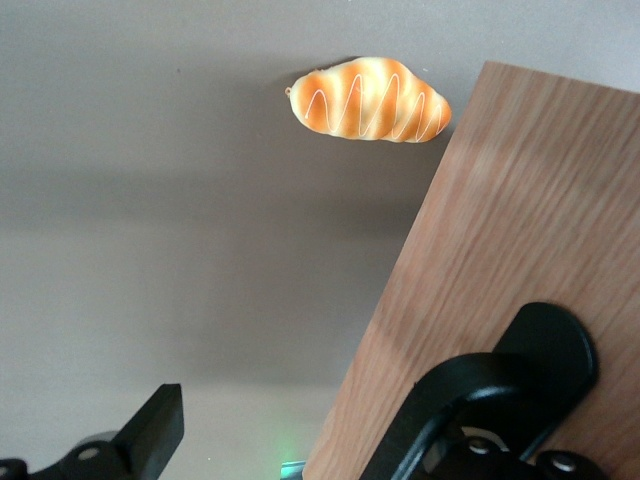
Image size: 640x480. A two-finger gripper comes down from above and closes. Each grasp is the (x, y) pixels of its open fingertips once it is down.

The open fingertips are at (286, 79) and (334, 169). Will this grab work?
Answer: No

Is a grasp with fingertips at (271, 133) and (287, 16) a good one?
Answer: No

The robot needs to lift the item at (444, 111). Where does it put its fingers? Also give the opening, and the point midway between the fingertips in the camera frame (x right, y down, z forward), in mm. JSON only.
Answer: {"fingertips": [[363, 146], [381, 41]], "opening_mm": 82, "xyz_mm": [39, -120, 313]}

